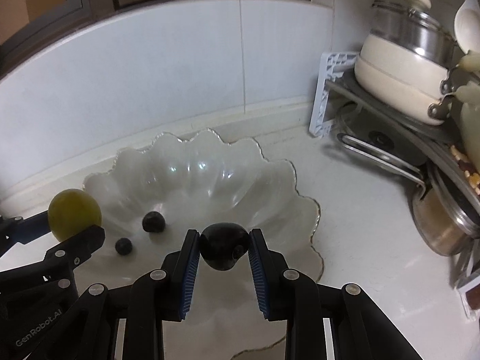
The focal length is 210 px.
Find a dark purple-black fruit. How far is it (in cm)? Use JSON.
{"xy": [223, 243], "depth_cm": 10.9}
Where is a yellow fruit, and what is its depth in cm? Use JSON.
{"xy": [74, 211], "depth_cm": 11.5}
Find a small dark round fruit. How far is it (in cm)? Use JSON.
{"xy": [153, 223], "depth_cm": 24.0}
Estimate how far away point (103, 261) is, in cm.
21.0
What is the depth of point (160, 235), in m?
0.248
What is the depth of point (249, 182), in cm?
26.2
